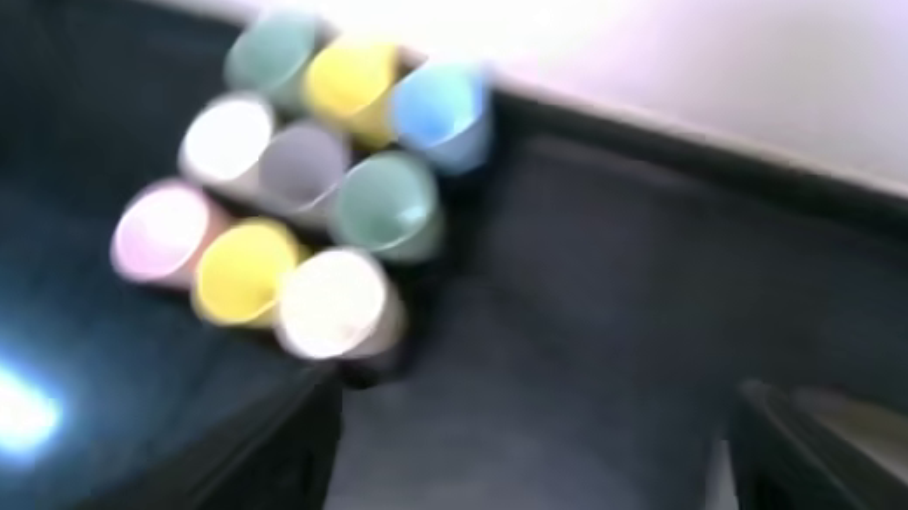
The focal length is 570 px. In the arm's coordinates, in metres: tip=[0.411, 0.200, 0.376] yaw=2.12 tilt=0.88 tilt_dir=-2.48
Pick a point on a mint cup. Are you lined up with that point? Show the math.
Mint cup: at (388, 219)
Where the gripper would land if it went straight down: (600, 424)
Offset right in the image ≈ -0.160 m
Offset up in the image ≈ 0.145 m
Image right, in the arm's axes = (cos(yaw), sin(yaw)) = (cos(2.12), sin(2.12)) = (-0.522, 0.853)
Image up, in the arm's axes = (-sin(yaw), cos(yaw)) = (-0.853, -0.522)
Move = offset right × image right + offset up × image up = -0.160 × (-0.522, 0.853) + 0.145 × (-0.853, -0.522) = (-0.040, -0.212) m
Target = tip + move = (0.411, 0.200) + (-0.040, -0.212) = (0.371, -0.012) m
Length of the move = √((-0.040)² + (-0.212)²) = 0.216 m
Lined up (within 0.02 m)? 0.216 ≥ 0.02, so no
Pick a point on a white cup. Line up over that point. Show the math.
White cup: at (341, 311)
Where the gripper would land if it went straight down: (600, 424)
Offset right in the image ≈ -0.177 m
Offset up in the image ≈ 0.069 m
Image right, in the arm's axes = (cos(yaw), sin(yaw)) = (cos(2.12), sin(2.12)) = (-0.522, 0.853)
Image up, in the arm's axes = (-sin(yaw), cos(yaw)) = (-0.853, -0.522)
Move = offset right × image right + offset up × image up = -0.177 × (-0.522, 0.853) + 0.069 × (-0.853, -0.522) = (0.034, -0.187) m
Target = tip + move = (0.411, 0.200) + (0.034, -0.187) = (0.445, 0.013) m
Length of the move = √(0.034² + (-0.187)²) = 0.190 m
Lined up already (within 0.02 m)? 0.190 ≥ 0.02, so no
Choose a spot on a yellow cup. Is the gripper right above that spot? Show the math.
Yellow cup: at (255, 254)
Where the gripper would land if it went straight down: (600, 424)
Offset right in the image ≈ -0.251 m
Offset up in the image ≈ 0.111 m
Image right, in the arm's axes = (cos(yaw), sin(yaw)) = (cos(2.12), sin(2.12)) = (-0.522, 0.853)
Image up, in the arm's axes = (-sin(yaw), cos(yaw)) = (-0.853, -0.522)
Move = offset right × image right + offset up × image up = -0.251 × (-0.522, 0.853) + 0.111 × (-0.853, -0.522) = (0.036, -0.272) m
Target = tip + move = (0.411, 0.200) + (0.036, -0.272) = (0.447, -0.072) m
Length of the move = √(0.036² + (-0.272)²) = 0.274 m
Lined up (within 0.02 m)? 0.274 ≥ 0.02, so no
